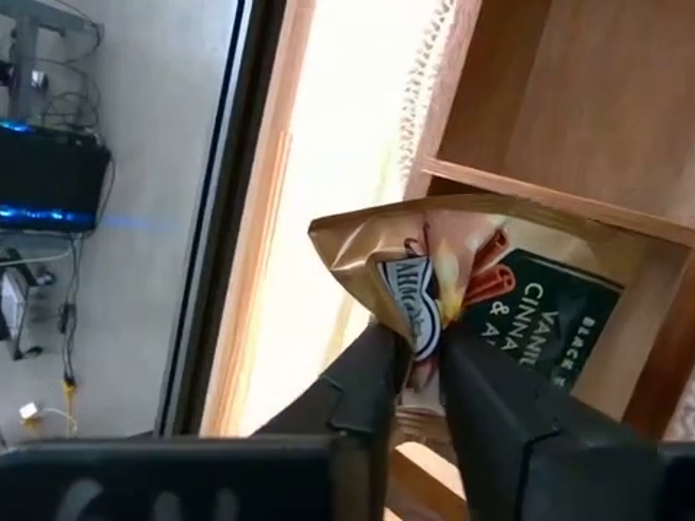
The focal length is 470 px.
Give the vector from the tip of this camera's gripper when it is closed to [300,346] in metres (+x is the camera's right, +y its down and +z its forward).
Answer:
(-0.042, 0.024, 0.133)

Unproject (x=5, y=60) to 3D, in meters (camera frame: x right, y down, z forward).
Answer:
(-1.867, -1.097, 2.697)

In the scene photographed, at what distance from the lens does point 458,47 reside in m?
0.121

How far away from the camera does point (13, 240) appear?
256.6 cm

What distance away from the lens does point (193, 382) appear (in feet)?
0.993

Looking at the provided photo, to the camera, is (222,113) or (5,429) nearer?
(222,113)

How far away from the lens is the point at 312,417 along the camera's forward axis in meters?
0.063

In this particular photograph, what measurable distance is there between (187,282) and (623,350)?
0.815ft

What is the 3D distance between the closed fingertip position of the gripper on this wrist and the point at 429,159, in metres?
0.049

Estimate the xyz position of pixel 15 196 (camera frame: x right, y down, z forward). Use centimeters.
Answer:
(-155.3, -30.2, 230.4)

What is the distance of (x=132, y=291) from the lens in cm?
229.0

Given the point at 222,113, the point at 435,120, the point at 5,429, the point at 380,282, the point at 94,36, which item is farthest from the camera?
the point at 5,429

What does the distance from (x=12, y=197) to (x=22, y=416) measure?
1.656m

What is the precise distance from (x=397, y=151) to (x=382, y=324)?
4.59 inches

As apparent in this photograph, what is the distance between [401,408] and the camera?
4.00 inches

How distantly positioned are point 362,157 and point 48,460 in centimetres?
19.1

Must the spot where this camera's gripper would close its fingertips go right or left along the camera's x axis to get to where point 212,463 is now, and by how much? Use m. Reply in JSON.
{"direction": "left", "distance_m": 0.028}

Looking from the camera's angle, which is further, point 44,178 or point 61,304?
point 61,304

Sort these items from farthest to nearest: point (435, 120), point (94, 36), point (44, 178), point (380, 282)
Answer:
point (94, 36)
point (44, 178)
point (435, 120)
point (380, 282)

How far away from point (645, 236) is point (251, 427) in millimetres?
231

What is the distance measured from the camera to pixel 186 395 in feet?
0.997

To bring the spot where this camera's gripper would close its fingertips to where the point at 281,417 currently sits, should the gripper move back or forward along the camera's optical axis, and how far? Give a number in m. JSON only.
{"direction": "back", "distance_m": 0.045}

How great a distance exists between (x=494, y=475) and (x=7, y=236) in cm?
297.0

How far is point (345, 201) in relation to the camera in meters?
0.221

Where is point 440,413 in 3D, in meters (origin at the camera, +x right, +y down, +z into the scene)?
(0.020, 0.033, 0.100)

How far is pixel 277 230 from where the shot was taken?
25.4 cm

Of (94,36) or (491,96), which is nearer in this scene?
(491,96)
